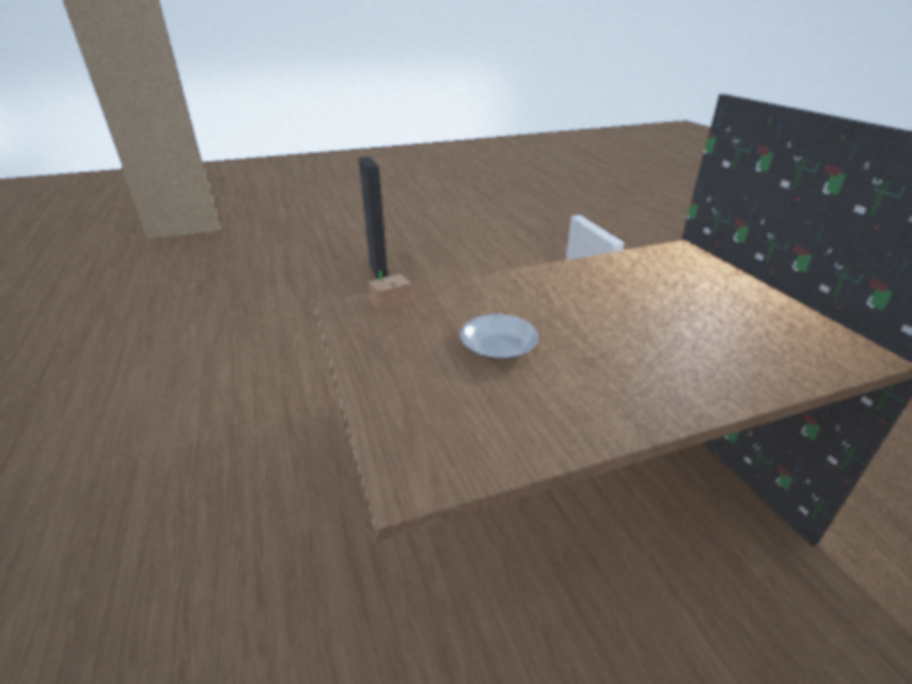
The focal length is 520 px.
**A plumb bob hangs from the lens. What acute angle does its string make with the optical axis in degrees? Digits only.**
56

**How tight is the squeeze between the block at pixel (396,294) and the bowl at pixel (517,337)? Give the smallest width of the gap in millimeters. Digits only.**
193

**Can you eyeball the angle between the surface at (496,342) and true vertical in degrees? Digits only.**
89

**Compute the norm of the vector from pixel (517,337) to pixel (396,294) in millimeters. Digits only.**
320

